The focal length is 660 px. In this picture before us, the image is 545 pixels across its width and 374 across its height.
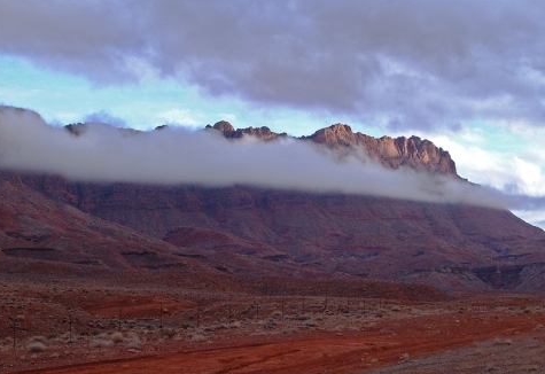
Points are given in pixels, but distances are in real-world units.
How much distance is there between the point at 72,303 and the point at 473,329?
30514mm

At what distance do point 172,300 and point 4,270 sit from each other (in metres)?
29.3

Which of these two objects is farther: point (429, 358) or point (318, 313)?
point (318, 313)

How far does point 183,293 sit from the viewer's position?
65105 millimetres

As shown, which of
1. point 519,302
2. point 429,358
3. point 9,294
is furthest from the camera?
point 519,302

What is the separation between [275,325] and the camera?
3492 cm

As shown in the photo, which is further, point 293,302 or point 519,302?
point 519,302

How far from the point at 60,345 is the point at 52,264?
5665 centimetres

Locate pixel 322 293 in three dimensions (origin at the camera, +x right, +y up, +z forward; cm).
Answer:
(570, -1202, 7419)

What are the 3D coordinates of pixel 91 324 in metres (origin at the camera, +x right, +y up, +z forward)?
(-9.36, -7.09, 33.76)

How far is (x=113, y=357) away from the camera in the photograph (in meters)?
21.3

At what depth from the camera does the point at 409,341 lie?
91.5 feet

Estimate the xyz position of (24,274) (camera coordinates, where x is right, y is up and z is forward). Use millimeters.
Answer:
(-27268, -9676, 71979)

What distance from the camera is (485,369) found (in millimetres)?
17481

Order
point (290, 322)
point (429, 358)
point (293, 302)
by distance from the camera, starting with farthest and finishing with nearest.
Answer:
point (293, 302), point (290, 322), point (429, 358)

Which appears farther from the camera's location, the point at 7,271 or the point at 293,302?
the point at 7,271

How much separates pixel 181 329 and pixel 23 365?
13.6 m

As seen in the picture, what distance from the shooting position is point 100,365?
1968 cm

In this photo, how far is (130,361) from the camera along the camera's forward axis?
20.4m

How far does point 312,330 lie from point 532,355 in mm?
13588

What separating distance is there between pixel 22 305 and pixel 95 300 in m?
17.2

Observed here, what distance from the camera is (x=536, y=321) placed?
36.2m

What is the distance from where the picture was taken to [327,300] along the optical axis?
57225mm
